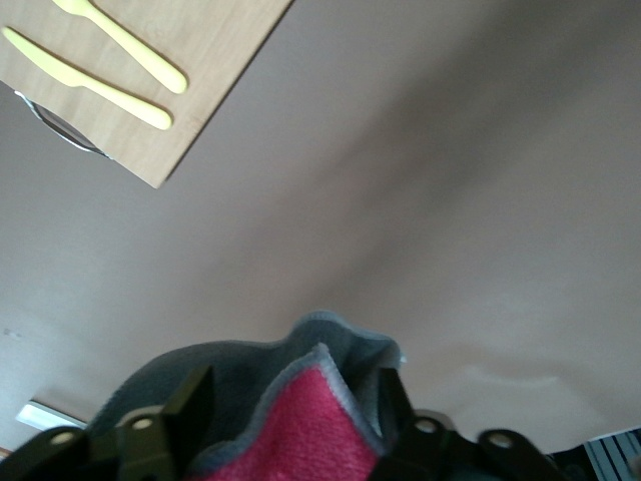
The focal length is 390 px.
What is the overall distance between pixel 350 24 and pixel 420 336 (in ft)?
1.44

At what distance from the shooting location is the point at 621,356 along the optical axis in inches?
22.73

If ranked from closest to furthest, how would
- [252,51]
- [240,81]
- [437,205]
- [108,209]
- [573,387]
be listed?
1. [252,51]
2. [240,81]
3. [437,205]
4. [108,209]
5. [573,387]

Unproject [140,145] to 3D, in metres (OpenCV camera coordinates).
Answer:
(-0.209, -0.110, 0.441)

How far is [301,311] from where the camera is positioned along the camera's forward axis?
0.59 m

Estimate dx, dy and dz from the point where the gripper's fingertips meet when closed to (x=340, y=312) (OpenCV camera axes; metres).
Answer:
(0.036, 0.046, 0.420)

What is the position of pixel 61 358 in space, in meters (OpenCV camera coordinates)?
(-0.507, 0.225, 0.744)

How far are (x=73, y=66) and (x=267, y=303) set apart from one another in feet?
1.24

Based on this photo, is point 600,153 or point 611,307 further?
point 611,307

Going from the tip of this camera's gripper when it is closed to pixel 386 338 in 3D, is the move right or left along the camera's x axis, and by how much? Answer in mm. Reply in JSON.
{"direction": "right", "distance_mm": 43}

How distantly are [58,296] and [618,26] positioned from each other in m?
0.80

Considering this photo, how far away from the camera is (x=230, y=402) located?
0.18 metres

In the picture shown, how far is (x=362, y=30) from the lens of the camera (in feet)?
1.17

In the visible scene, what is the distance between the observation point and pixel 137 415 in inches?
4.53

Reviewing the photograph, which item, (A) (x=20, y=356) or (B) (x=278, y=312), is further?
(A) (x=20, y=356)

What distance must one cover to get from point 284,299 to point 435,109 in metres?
0.33

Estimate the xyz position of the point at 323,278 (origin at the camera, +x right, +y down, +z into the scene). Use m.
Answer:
(0.000, 0.050, 0.546)

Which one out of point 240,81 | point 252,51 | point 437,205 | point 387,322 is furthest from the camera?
point 387,322

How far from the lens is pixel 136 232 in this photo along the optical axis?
53.4 cm

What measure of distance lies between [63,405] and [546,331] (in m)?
0.98

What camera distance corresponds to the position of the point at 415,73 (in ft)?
1.23

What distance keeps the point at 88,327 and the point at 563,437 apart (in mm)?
894

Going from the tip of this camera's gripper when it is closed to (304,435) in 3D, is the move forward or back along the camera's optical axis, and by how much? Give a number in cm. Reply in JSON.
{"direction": "back", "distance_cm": 2.7}

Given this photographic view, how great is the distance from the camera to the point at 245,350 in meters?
0.19

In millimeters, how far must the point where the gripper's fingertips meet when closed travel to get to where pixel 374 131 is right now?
314

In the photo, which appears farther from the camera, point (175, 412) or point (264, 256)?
point (264, 256)

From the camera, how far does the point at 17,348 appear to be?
74.0 centimetres
